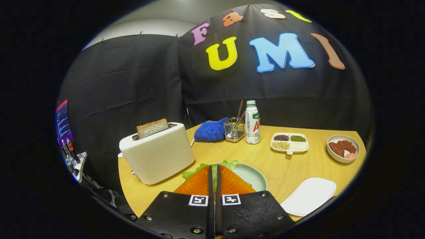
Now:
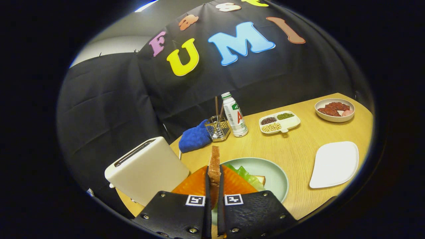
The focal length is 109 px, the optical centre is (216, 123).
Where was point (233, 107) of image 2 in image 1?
[254, 116]
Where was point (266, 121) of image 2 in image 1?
[279, 138]
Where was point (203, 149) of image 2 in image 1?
[214, 144]
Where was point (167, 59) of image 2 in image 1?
[206, 50]
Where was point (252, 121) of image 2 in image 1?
[267, 133]
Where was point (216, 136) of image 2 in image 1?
[230, 136]
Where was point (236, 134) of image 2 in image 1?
[248, 141]
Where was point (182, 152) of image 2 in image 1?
[195, 141]
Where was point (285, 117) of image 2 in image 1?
[297, 140]
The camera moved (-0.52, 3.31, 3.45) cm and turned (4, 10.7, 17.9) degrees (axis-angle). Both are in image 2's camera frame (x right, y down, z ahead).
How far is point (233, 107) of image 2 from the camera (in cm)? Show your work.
Same point in image 1: (254, 116)
Lens distortion: small
Corrected for the turn = (254, 116) rotated by (-4, -10.7, -17.9) degrees = (230, 116)
Disparity in y = 116 - 107 = 9 px, too small to triangulate
Depth by eye ~ 40.8 cm
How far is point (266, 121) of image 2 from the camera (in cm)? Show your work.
Same point in image 1: (279, 138)
Lens distortion: too large to triangulate
Depth by eye ~ 44.6 cm
